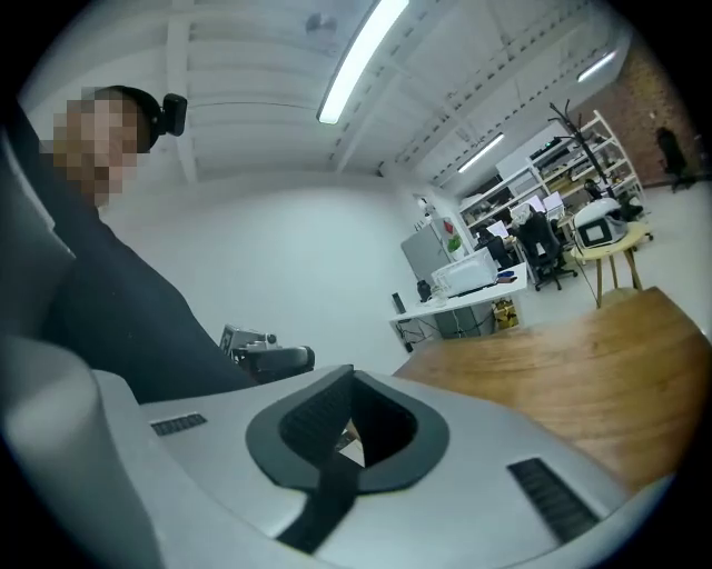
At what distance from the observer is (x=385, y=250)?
1.991m

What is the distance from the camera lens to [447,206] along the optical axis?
3.350 meters

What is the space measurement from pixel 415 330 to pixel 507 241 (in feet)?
7.826

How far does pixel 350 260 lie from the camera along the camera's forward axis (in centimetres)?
172.3

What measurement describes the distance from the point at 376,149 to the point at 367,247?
163.4 centimetres

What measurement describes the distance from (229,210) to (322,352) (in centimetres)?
155.0

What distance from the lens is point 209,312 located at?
3.351 feet

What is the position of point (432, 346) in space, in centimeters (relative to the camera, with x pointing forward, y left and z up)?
(77.9, -38.8, -31.6)

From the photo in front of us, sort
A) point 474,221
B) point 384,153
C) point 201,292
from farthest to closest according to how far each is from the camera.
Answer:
point 474,221, point 384,153, point 201,292

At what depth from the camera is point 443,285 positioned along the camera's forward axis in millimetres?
1340

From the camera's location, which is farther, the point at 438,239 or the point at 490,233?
the point at 490,233

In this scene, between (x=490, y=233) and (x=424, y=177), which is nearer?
(x=490, y=233)

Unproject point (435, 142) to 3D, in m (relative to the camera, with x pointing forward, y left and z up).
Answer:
(2.087, -1.292, 2.276)

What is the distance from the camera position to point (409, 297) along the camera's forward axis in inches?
76.95

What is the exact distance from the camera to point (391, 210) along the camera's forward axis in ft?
7.487

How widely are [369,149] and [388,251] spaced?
1602 mm

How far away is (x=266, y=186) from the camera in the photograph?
1531 millimetres

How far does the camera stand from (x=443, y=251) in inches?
66.45

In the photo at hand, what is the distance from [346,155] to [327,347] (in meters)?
2.129

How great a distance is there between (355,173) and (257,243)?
1.763 m

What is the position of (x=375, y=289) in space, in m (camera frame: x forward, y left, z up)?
(1.761, -0.212, -0.061)

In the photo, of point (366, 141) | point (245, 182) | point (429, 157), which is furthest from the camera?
point (429, 157)

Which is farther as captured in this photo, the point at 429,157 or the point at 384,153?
the point at 429,157
